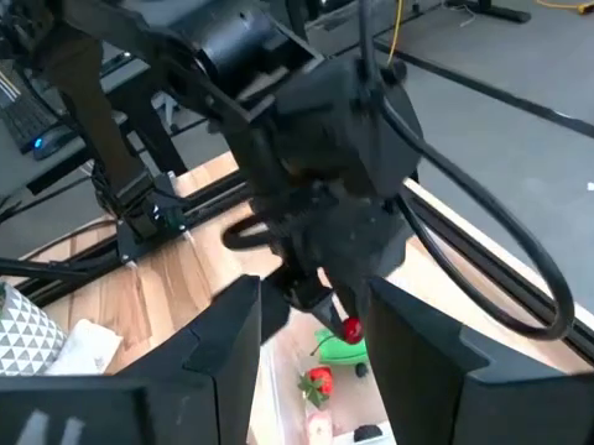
> What forward distance along the tool axis separates the fingertips from the red berry seen at x=353, y=329?
About 188 millimeters
> up or down, tool frame, gripper line to the red berry seen at x=353, y=329, how far
146 millimeters down
> Tell me if the red berry seen at x=353, y=329 is further right than the fingers.
Yes
